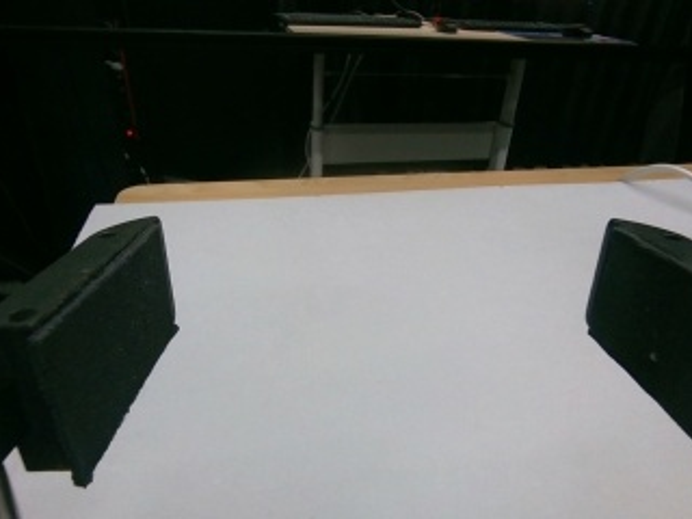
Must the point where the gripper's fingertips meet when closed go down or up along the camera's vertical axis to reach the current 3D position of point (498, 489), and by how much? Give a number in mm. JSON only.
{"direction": "down", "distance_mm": 98}

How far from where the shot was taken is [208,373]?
0.846 ft

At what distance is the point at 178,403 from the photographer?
0.238 m

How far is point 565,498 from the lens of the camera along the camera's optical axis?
19.9cm

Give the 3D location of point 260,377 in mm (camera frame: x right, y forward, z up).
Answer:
(-47, 256, -64)

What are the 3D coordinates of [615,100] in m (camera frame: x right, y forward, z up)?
(1.322, 2.290, 0.781)

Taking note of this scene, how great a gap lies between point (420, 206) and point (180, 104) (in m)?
1.825

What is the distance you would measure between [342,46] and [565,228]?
0.831 metres

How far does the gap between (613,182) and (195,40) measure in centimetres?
87.2

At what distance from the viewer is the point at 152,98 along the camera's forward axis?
1983 millimetres

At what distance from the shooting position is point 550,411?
24.2cm

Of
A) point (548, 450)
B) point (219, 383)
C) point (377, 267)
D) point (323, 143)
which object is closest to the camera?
point (548, 450)

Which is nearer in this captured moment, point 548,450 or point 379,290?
point 548,450

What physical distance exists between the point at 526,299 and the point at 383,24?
1.329m

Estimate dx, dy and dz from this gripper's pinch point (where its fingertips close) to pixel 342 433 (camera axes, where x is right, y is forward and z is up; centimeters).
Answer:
(-1.2, 11.4, -8.2)

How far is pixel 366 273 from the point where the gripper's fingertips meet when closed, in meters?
0.243

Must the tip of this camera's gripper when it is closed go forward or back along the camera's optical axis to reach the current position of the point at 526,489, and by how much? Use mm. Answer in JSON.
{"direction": "forward", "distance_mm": 91}

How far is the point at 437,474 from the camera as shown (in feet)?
0.680

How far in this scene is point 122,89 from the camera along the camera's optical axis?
189.0 cm

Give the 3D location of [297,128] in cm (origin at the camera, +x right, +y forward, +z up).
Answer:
(-21.9, 210.6, 58.6)

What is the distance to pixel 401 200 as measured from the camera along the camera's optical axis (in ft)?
1.578

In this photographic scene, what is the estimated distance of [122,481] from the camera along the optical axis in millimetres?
199

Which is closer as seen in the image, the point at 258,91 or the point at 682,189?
the point at 682,189

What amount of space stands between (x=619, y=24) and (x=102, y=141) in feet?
7.091

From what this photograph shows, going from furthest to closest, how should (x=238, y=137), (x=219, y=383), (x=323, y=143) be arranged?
(x=238, y=137) → (x=323, y=143) → (x=219, y=383)

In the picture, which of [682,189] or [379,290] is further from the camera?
[682,189]

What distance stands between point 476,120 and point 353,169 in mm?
730
